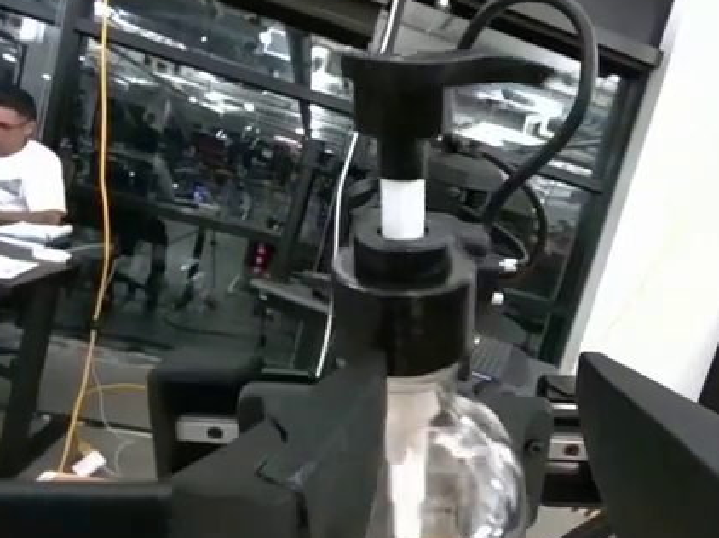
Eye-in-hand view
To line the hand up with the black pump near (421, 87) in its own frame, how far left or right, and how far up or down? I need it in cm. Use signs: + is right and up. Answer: [-1.0, 5.2]
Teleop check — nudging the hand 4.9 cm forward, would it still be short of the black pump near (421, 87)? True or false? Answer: false
